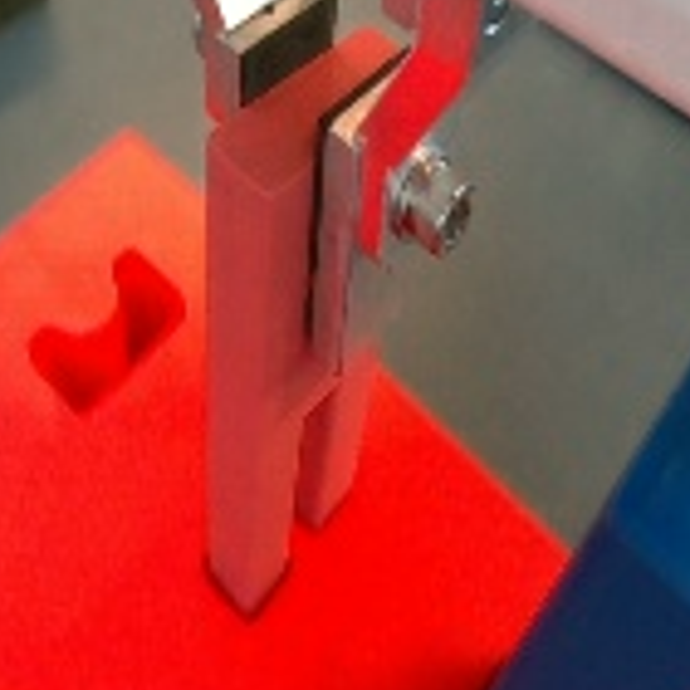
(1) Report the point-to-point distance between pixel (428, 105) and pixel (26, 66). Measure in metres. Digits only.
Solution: 0.284
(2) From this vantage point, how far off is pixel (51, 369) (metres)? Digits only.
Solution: 0.220
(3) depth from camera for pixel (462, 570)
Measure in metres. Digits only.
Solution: 0.197
